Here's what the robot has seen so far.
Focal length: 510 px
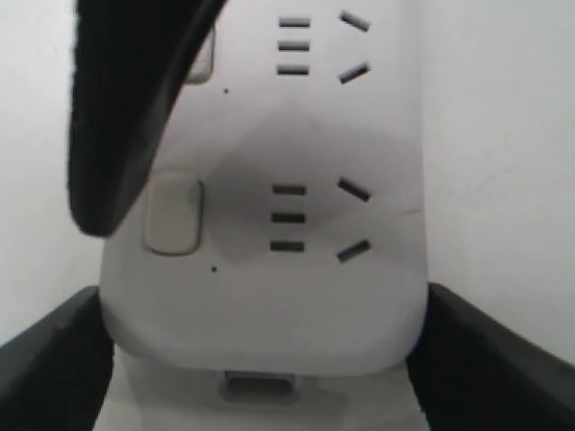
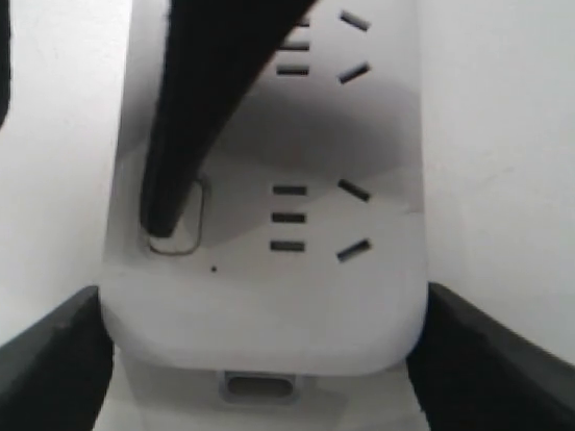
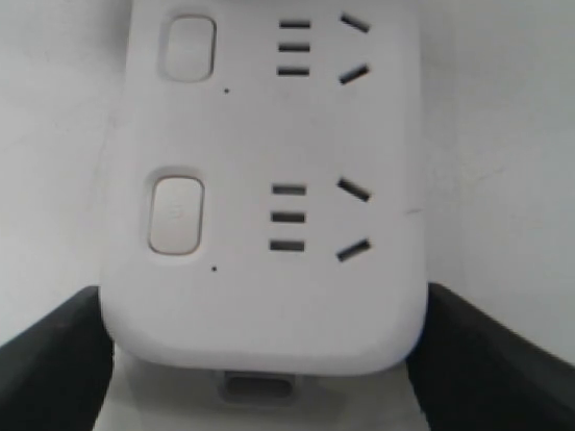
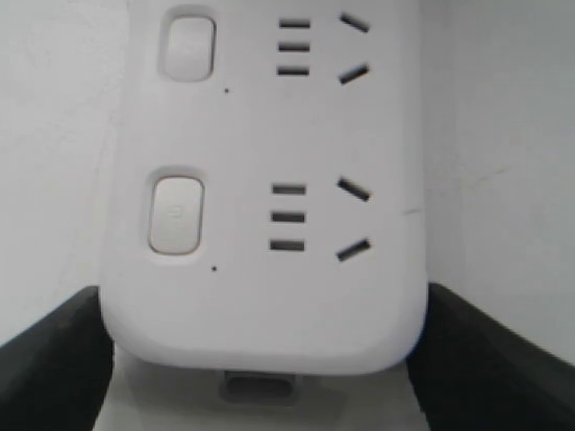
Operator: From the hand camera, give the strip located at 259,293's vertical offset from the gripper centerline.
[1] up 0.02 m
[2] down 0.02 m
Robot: 1
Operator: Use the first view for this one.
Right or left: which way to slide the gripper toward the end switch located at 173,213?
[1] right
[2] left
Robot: 2
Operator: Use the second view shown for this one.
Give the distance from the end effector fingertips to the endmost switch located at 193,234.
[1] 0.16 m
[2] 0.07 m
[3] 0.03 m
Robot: 3
